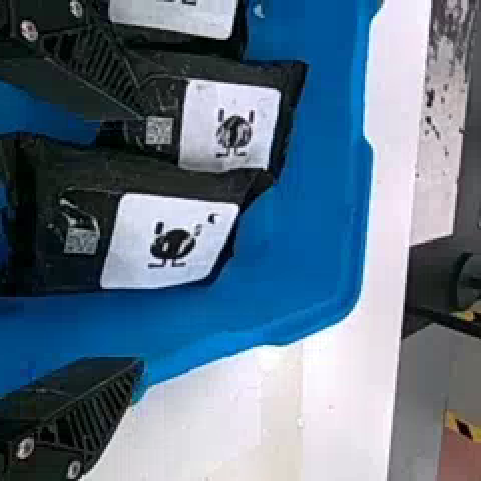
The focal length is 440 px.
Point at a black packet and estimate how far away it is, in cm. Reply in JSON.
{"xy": [77, 185], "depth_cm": 18.7}
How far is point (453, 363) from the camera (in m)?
2.44
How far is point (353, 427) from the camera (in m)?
0.47
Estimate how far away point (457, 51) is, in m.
1.90
